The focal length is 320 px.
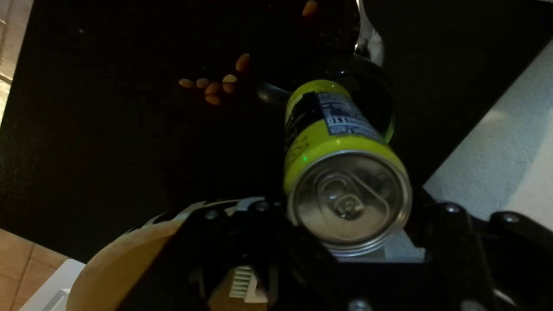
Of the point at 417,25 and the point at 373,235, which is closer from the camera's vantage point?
the point at 373,235

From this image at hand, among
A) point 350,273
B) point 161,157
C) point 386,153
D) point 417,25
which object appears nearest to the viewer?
point 350,273

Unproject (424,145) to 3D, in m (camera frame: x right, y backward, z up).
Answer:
(0.182, -0.396, 0.014)

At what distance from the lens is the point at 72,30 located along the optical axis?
347mm

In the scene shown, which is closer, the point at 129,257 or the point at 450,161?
the point at 129,257

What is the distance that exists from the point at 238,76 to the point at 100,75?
160mm

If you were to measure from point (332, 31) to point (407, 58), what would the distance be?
9.0cm

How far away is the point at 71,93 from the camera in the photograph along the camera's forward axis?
0.376 metres

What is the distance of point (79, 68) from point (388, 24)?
349mm

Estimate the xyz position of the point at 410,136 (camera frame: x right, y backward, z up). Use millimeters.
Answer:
(163, -392, 25)

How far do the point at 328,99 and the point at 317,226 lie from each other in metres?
0.080

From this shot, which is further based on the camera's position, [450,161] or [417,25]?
[450,161]

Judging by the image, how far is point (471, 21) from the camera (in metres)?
0.338

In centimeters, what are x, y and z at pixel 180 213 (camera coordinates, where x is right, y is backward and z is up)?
(-8.6, -28.0, -5.0)

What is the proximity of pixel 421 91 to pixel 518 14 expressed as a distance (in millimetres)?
118

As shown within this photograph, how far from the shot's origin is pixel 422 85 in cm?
36.6

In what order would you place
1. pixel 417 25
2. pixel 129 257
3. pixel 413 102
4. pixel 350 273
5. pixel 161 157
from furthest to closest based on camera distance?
pixel 161 157
pixel 413 102
pixel 417 25
pixel 129 257
pixel 350 273

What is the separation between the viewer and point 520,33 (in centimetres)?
34.2

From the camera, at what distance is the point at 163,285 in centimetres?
8.3

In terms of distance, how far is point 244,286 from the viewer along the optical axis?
38.3cm

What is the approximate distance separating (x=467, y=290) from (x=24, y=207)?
543 millimetres

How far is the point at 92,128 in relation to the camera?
0.394 metres

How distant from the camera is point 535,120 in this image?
0.321 meters
